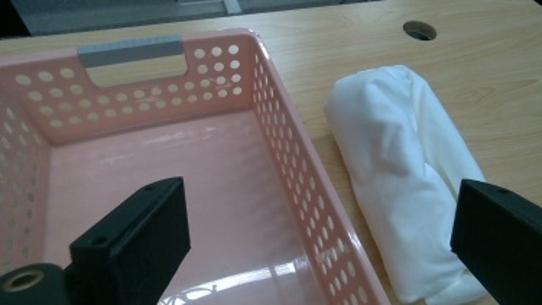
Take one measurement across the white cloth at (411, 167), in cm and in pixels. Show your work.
Physical size ≈ 18.3 cm
Edge pixels: (371, 69), (466, 300)
Size in pixels = √((466 - 371)² + (300 - 69)²) = 250 px
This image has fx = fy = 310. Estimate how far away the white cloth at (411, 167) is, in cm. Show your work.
Depth = focal length · physical size / size in pixels = 310 · 18.3 / 250 = 22.7 cm
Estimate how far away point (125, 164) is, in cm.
28.2
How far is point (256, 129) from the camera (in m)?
0.317
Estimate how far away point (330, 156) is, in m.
0.310
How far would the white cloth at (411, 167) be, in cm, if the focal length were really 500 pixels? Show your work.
Depth = focal length · physical size / size in pixels = 500 · 18.3 / 250 = 36.6 cm
